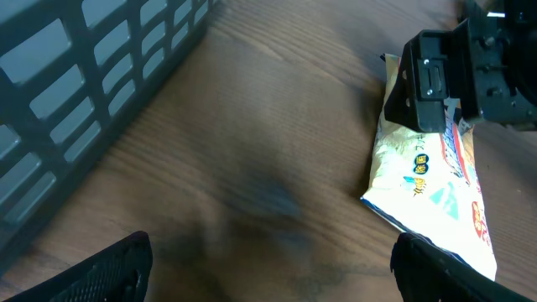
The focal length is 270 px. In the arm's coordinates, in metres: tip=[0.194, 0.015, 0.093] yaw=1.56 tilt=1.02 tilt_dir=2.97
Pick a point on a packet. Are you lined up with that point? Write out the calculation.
Packet: pixel (428, 184)
Going straight down, the gripper lands at: (229, 279)
Error right in the image ≈ 0.138 m
Error up in the image ≈ 0.064 m
Image right, in the arm's axes = (cos(yaw), sin(yaw)) = (cos(1.56), sin(1.56)) = (0.011, 1.000)
Image up, in the arm's axes = (-sin(yaw), cos(yaw)) = (-1.000, 0.011)
Move = error right · image right + error up · image up = 0.138 · (0.011, 1.000) + 0.064 · (-1.000, 0.011) = (-0.062, 0.139) m
New position = tip + move = (0.194, 0.015) + (-0.062, 0.139) = (0.132, 0.154) m
Length of the move = √((-0.062)² + 0.139²) = 0.152 m
Lined up (within 0.02 m)? 0.152 ≥ 0.02, so no
